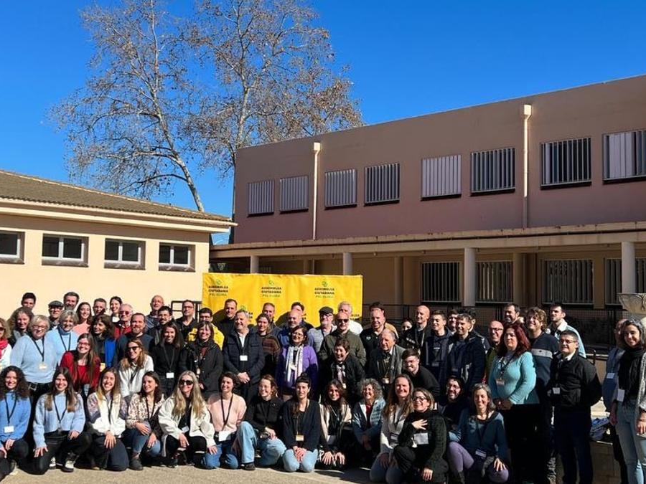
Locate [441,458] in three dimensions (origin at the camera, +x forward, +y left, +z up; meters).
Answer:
(8.37, -1.15, -2.11)

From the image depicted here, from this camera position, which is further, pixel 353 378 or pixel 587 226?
pixel 587 226

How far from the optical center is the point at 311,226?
92.2 ft

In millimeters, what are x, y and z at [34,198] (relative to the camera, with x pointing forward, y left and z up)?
(19888, 6786, 1029)

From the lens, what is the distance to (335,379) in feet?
31.9

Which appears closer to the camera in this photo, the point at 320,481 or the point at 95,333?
the point at 320,481

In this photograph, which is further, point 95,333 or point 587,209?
point 587,209

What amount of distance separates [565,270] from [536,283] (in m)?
0.97

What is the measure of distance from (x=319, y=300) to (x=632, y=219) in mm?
7901

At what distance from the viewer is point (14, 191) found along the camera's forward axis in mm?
20318

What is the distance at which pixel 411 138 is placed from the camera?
25.4 metres

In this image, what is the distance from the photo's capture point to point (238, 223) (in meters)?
31.2

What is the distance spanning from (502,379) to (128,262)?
603 inches

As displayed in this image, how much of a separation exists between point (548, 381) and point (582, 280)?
14.3 metres

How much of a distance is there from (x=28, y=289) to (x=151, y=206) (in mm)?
4938

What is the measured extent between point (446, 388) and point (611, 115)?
543 inches

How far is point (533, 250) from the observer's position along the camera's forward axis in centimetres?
2236

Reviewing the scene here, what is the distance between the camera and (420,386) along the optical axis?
911cm

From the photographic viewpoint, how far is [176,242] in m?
23.2

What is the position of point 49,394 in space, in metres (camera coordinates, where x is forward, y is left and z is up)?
(8.88, 2.87, -1.59)

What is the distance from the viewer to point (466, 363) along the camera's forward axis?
9148 mm

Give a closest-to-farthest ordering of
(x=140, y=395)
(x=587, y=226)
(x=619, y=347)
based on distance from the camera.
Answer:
(x=619, y=347) < (x=140, y=395) < (x=587, y=226)

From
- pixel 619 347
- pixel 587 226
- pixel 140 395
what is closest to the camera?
pixel 619 347
